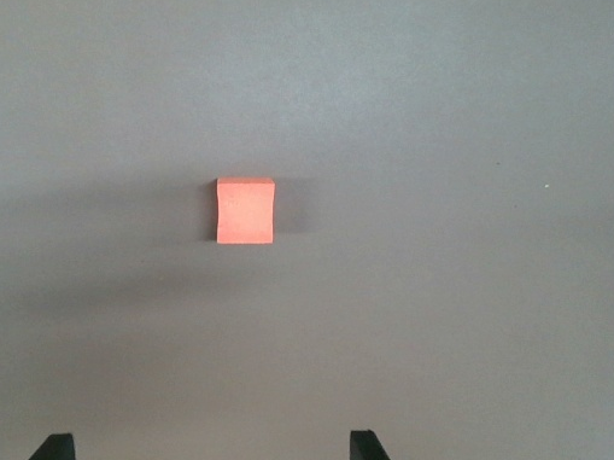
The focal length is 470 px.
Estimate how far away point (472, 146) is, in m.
0.521
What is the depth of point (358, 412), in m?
0.620
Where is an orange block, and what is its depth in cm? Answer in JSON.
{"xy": [245, 199], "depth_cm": 49.1}
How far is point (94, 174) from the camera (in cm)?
52.2
